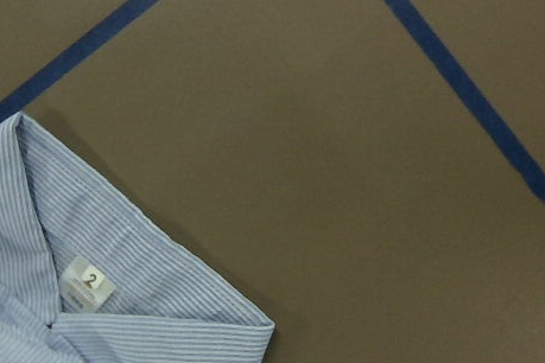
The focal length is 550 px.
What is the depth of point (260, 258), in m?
0.271
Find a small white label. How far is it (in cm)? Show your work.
Position in the image: (84, 286)
Opposite edges: (64, 270), (102, 302)
Size in the image = √((102 − 64)² + (302 − 270)²) = 50 px
Real size ≈ 2.5 cm
Distance from the camera = focal length × real size ÷ size in the image = 550 × 2.5 ÷ 50 = 27.5 cm
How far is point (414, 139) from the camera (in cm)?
26.6
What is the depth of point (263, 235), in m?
0.272
